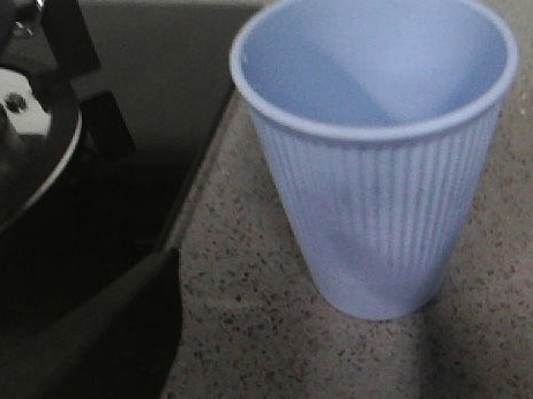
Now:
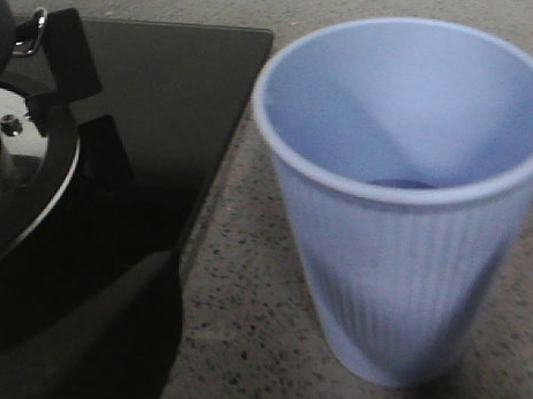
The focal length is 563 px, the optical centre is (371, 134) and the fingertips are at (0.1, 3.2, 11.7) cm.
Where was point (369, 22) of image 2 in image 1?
out of view
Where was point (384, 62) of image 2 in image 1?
[356, 22]
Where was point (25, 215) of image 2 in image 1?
[27, 187]
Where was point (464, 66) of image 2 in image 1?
[431, 23]
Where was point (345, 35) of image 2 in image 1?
out of view
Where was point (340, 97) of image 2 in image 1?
[316, 56]
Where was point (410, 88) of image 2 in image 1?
[382, 45]
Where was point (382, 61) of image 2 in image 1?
[354, 22]
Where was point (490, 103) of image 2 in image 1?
[455, 55]
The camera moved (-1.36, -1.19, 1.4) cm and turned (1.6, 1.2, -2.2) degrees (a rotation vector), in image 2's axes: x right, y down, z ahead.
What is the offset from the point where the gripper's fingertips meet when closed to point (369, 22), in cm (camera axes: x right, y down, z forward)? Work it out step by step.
Match in image 1: out of view, so can't triangulate
Estimated depth ≈ 18.8 cm
Right of the camera = (x - centre x) × depth / focal length = (369 - 371) × 18.8 / 563 = -0.1 cm
Down from the camera = (y - centre y) × depth / focal length = (22 - 134) × 18.8 / 563 = -3.7 cm
Offset = (right, down, depth) - fingertips = (-0.1, -3.7, 18.8) - (0.1, 3.2, 11.7) = (-0.2, -6.9, 7.1) cm
Between the fingers? no
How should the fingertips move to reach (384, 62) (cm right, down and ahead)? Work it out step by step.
Match in image 1: (356, 22)
Lens distortion: small
Without the rotation = (356, 22) rotated by (-1.6, -1.2, 2.2) degrees = (348, 37)
Parallax in x = 348 - 384 = -36 px
Pixels from centre = 348 - 371 = -23 px
Depth = (focal length × move right - pixels from centre × move ahead) / parallax = (563 × (-1.36) - (-23) × 1.4) / (-36) = (-765.68 - (-32.2)) / (-36) = -733.48 / (-36) = 20.4 cm
Right of the camera = (x - centre x) × depth / focal length = (384 - 371) × 20.4 / 563 = 0.5 cm
Down from the camera = (y - centre y) × depth / focal length = (62 - 134) × 20.4 / 563 = -2.6 cm
Offset = (right, down, depth) - fingertips = (0.5, -2.6, 20.4) - (0.1, 3.2, 11.7) = (0.4, -5.8, 8.7) cm
Between the fingers? no
